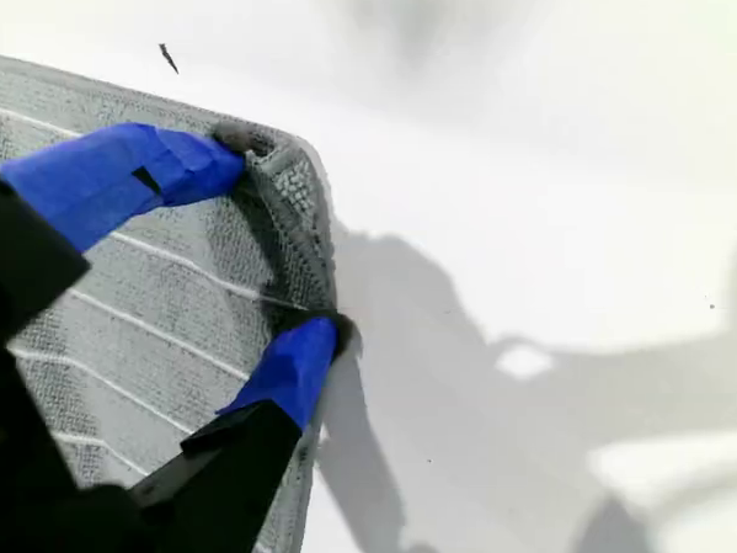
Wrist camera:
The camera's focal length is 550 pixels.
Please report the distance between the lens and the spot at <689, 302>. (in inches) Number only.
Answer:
4.0
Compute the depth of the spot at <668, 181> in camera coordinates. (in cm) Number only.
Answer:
9.7
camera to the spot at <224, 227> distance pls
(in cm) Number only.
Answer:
14.4
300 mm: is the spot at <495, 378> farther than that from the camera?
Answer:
nope
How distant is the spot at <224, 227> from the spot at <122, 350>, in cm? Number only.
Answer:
6.9
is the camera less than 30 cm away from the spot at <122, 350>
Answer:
yep
